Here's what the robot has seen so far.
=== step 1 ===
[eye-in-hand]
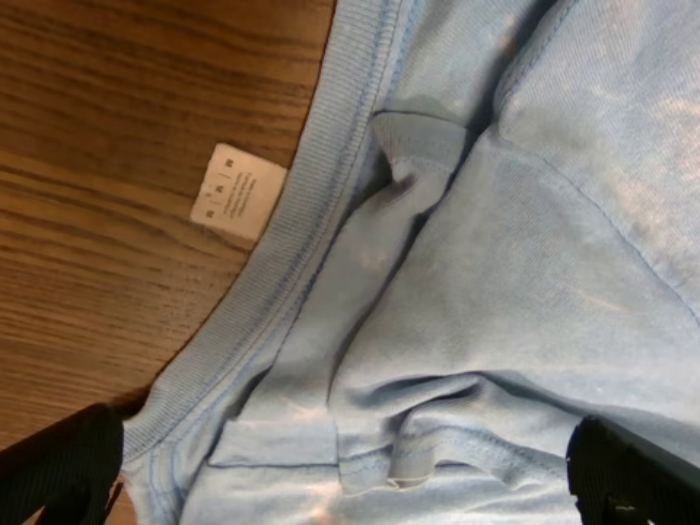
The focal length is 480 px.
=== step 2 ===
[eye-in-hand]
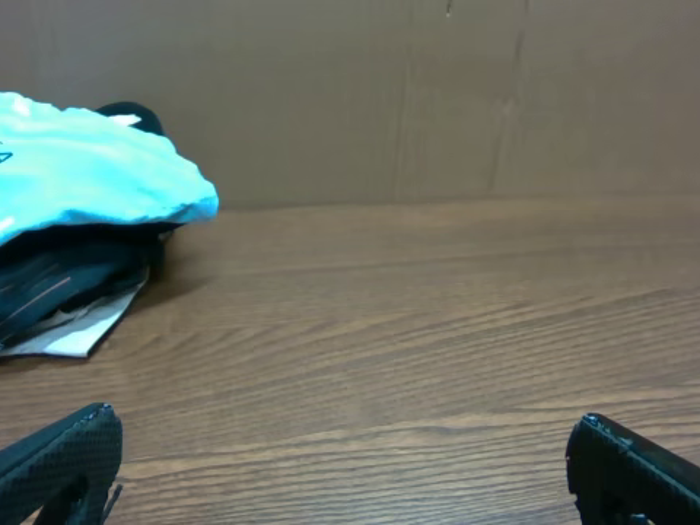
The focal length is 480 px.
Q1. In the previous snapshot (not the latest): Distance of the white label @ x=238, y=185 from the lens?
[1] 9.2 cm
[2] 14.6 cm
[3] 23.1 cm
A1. 2

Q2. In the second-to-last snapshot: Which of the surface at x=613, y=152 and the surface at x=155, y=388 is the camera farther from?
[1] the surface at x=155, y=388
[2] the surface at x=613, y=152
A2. 1

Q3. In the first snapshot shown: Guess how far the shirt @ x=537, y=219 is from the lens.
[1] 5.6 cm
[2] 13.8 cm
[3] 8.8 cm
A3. 2

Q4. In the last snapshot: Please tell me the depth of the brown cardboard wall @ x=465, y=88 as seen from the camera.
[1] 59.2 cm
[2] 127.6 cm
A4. 1

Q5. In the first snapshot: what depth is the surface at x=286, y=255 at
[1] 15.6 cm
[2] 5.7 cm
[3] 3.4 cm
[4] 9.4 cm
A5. 1

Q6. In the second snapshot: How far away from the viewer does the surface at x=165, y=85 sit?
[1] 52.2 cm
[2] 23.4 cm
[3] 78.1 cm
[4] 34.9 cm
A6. 1

